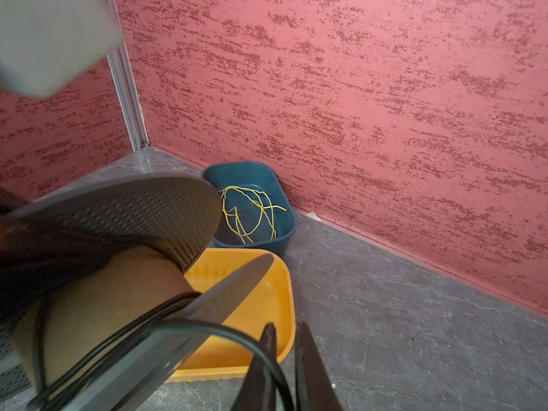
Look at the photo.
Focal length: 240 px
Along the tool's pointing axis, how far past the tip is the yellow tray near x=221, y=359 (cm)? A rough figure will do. 14
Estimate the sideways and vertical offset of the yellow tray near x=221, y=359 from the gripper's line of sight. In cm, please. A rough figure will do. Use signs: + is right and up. [-8, -24]
